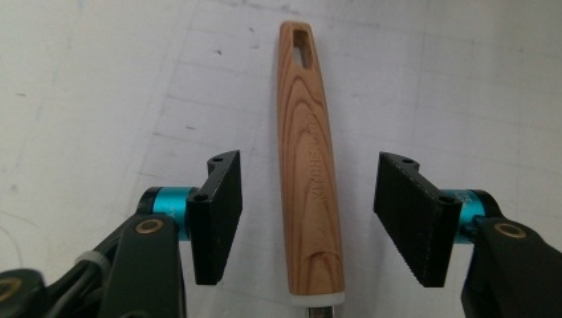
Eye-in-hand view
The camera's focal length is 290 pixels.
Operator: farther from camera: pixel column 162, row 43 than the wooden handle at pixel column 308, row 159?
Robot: yep
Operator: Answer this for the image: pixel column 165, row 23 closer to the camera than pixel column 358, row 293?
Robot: nope
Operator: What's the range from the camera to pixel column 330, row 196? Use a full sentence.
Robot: The camera's distance to pixel column 330, row 196 comes out to 108 mm.
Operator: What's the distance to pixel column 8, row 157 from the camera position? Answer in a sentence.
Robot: Pixel column 8, row 157 lies at roughly 134 mm from the camera.
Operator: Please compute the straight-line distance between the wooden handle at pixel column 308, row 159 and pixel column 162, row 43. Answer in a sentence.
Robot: Between the wooden handle at pixel column 308, row 159 and pixel column 162, row 43, the distance is 100 mm.
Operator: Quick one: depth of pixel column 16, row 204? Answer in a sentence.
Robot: In this image, the depth of pixel column 16, row 204 is roughly 128 mm.
